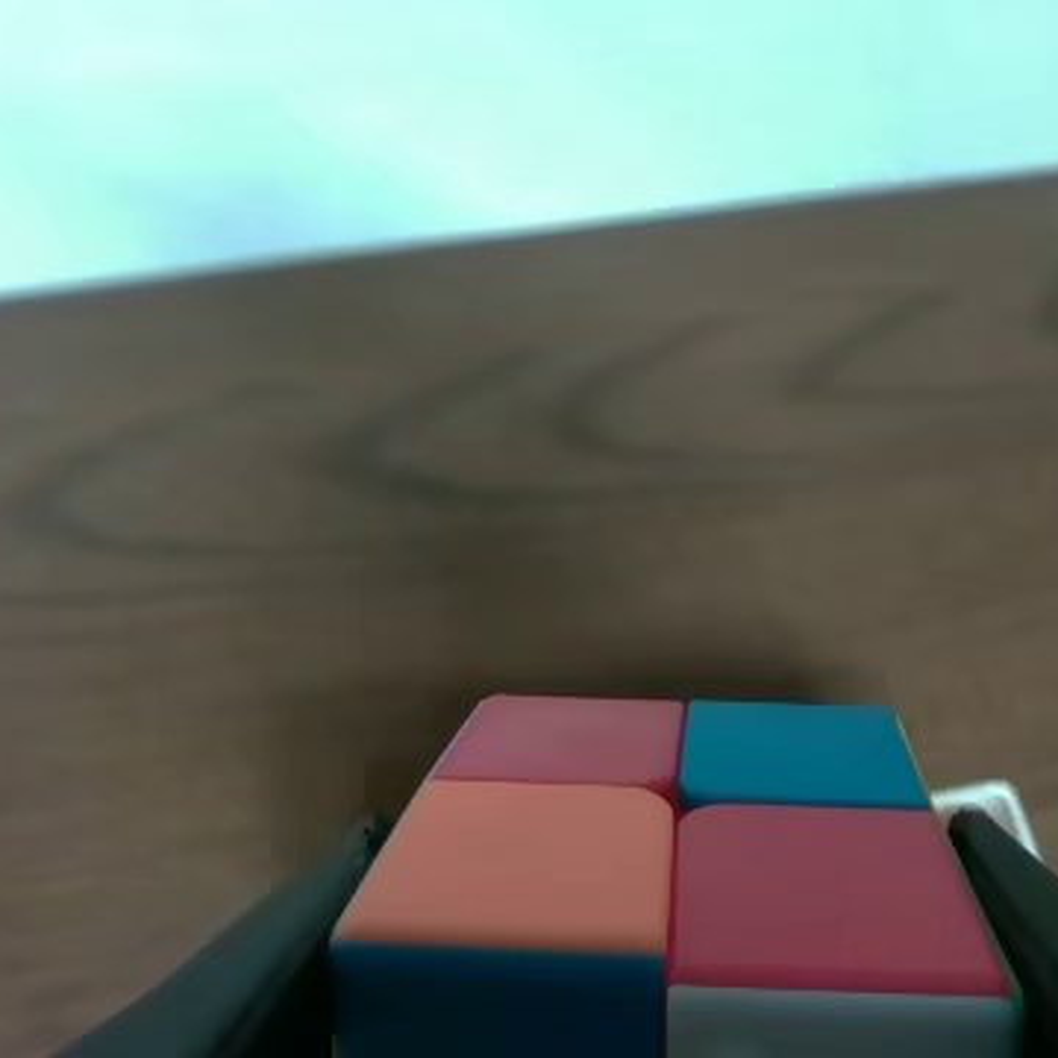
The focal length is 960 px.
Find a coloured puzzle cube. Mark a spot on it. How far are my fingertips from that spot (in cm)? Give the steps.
Where the fingertips would meet: at (643, 870), depth ≈ 9.5 cm
Coloured puzzle cube: at (539, 938), depth ≈ 6.8 cm
Forward = object depth - fingertip depth = 6.8 - 9.5 = -2.7 cm
Right of the fingertips ≈ -0.7 cm
Down from the fingertips ≈ -0.5 cm
Straight-line distance = √(forward² + right² + down²) = √((-2.7)² + (-0.7)² + (-0.5)²) = 2.8 cm
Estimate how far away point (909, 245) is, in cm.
47.5
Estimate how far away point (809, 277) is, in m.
0.455
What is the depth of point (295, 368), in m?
0.391
